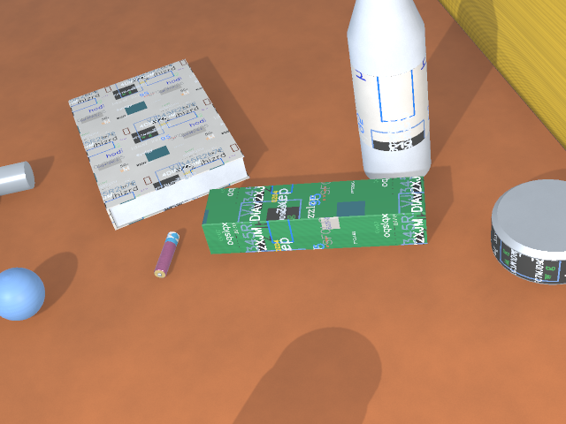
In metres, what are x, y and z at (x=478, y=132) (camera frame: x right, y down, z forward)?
(0.178, -0.073, 0.727)

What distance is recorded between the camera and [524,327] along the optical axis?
0.566 metres

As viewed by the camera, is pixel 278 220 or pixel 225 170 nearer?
pixel 278 220

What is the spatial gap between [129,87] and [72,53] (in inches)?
6.45

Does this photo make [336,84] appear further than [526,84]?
Yes

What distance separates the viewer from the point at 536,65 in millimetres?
715

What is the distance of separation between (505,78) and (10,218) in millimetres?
499

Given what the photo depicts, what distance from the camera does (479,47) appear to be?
83.7 cm

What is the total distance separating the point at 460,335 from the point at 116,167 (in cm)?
34.9

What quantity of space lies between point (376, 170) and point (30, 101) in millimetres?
423

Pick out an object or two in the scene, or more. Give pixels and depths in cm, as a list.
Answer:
- battery (166,254): 66.4 cm
- ball (20,293): 62.3 cm

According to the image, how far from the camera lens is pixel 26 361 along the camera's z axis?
2.028 ft

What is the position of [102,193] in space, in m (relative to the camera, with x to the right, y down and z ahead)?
(-0.161, -0.016, 0.709)

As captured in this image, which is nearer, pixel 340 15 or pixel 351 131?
pixel 351 131

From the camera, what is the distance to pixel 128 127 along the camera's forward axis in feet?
2.544

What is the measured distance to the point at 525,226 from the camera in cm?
58.7

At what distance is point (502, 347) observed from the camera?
0.557 metres

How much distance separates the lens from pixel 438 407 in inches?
20.92
